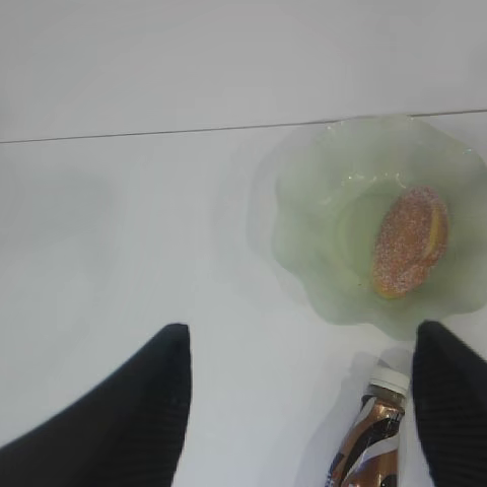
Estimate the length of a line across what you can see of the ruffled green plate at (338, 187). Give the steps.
Real size ≈ 20.5 cm
Edge pixels: (367, 322), (414, 119)
Size in pixels = √((414 - 367)² + (322 - 119)²) = 208 px
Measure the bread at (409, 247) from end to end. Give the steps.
Real size ≈ 11.0 cm
Edge pixels: (394, 298), (428, 187)
Size in pixels = √((428 - 394)² + (298 - 187)²) = 116 px
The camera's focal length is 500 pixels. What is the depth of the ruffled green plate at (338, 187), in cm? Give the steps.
Depth = focal length × real size / size in pixels = 500 × 20.5 / 208 = 49.3 cm
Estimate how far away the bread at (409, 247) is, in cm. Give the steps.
Depth = focal length × real size / size in pixels = 500 × 11.0 / 116 = 47.4 cm
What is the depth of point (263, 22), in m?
0.599
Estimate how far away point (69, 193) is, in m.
0.532
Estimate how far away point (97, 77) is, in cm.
57.8
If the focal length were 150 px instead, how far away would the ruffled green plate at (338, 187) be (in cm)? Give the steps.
Depth = focal length × real size / size in pixels = 150 × 20.5 / 208 = 14.8 cm
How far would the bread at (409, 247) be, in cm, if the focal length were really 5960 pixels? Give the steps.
Depth = focal length × real size / size in pixels = 5960 × 11.0 / 116 = 565.2 cm
